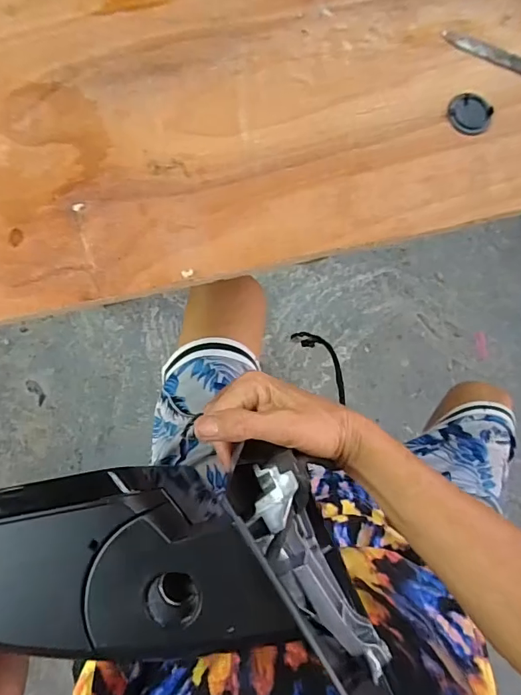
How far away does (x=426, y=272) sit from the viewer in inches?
44.89

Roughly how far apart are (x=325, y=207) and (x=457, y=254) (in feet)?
3.078

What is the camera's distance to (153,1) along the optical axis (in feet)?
1.053

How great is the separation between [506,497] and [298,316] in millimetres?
647

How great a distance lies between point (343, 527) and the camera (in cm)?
47.0

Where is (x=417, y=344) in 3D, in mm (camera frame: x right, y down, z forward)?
(368, -7, 1086)

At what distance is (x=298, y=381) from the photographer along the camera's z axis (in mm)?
1046

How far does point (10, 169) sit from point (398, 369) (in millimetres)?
920

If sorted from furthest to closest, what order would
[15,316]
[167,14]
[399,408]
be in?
1. [399,408]
2. [167,14]
3. [15,316]

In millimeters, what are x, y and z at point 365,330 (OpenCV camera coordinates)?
(244, -39, 1075)

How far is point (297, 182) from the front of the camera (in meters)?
0.310

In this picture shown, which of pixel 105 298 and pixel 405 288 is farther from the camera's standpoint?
pixel 405 288

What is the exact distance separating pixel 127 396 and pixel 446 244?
82.9 centimetres

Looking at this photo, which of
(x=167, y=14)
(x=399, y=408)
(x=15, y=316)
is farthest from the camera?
(x=399, y=408)

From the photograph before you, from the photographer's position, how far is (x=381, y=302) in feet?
3.536

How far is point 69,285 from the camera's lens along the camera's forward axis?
11.32 inches

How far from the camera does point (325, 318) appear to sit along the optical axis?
107.3 cm

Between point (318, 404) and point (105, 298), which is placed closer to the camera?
point (105, 298)

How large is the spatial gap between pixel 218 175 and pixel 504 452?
0.520m

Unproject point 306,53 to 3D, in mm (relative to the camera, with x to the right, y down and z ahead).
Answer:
(32, -206, 325)

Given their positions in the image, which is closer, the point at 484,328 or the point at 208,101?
the point at 208,101

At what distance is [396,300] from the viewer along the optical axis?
1087 millimetres

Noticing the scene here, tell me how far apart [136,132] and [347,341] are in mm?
830
